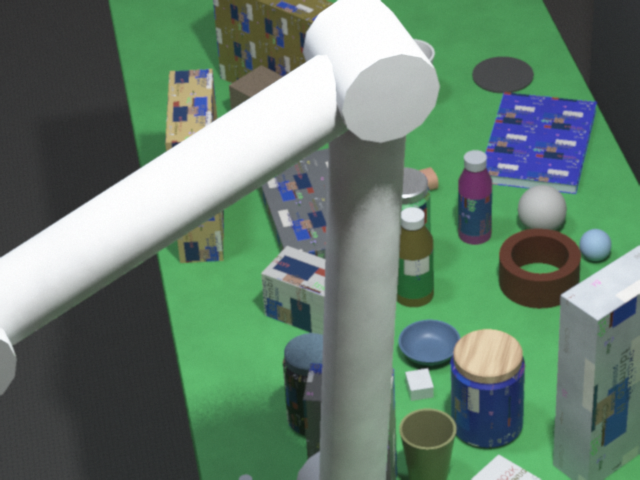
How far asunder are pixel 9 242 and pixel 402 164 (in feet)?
7.08

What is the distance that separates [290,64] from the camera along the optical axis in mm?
2793

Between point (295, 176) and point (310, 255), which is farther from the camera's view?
point (295, 176)

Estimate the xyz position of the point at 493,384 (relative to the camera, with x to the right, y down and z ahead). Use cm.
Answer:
(20.4, 17.0, 222.3)

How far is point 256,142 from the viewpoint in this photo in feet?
5.55

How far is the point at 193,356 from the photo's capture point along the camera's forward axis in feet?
8.01

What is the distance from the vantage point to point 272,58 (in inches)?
110.71

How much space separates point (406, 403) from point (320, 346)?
15.7 cm

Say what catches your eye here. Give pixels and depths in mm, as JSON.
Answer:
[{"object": "coaster", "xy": [502, 74], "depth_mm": 2886}]

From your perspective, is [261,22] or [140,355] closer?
[261,22]

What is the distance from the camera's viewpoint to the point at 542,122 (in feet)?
9.07

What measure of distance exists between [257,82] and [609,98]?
2.603ft

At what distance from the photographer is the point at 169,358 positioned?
3539mm

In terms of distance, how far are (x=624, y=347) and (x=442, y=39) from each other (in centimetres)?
96.8

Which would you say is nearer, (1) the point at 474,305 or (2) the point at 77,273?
(2) the point at 77,273

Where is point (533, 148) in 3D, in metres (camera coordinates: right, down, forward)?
(0.307, -0.131, 2.719)

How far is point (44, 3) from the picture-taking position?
4.51 meters

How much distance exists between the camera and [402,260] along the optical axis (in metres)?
2.45
